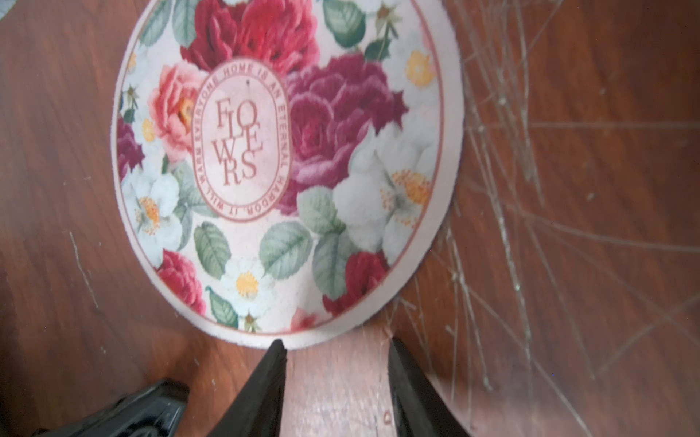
To be level with the rose coaster at 290,111, the gripper must still advance 5.0 centimeters.
For the TCP to aim directly at the rose coaster at 290,111, the required in-plane correction is 2.2 centimeters left and 7.8 centimeters up.
